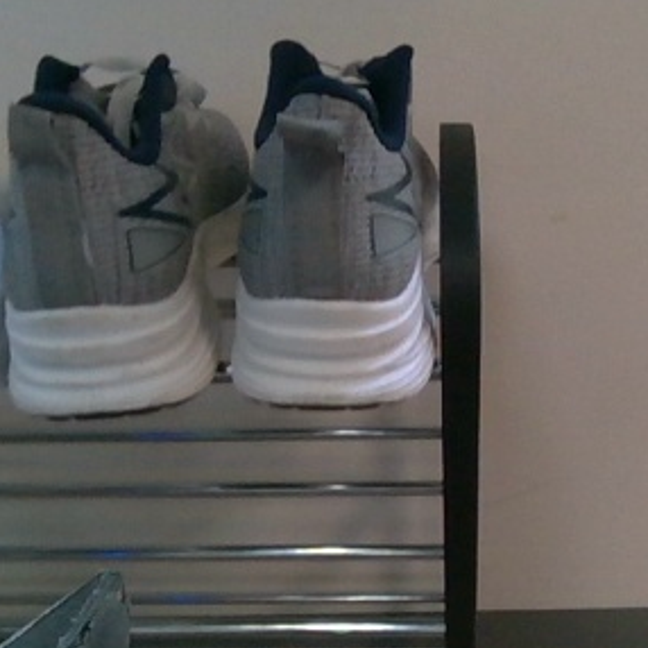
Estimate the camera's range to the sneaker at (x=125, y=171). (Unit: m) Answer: 0.307 metres
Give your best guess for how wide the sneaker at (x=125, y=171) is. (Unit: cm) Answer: 7.0 centimetres
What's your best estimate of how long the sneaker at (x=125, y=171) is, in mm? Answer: 120 millimetres
